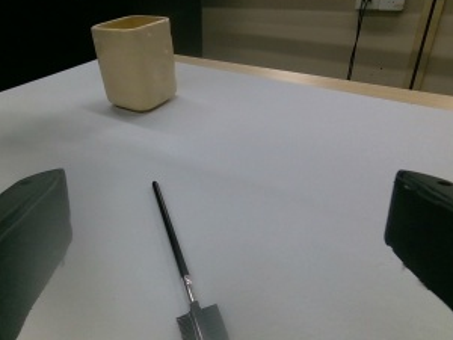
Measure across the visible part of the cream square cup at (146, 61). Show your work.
Real size ≈ 9.6 cm
Endpoints: (102, 70), (173, 56)
Apparent size = sqrt((173 - 102)^2 + (70 - 56)^2) = 72 px
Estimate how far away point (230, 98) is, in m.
0.462
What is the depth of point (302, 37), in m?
1.477
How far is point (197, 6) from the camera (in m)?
1.480
